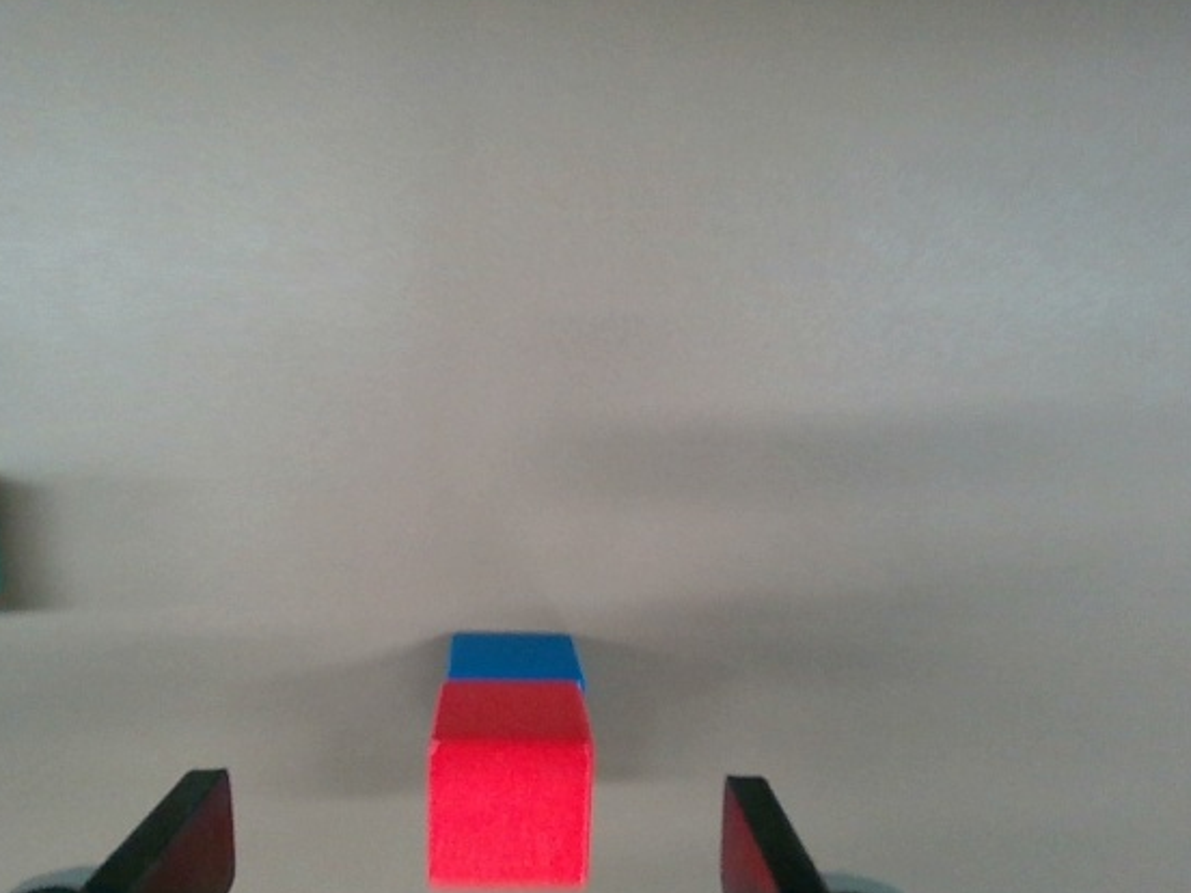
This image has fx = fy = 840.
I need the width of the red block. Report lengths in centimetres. 5.2
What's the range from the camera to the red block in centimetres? 26.6
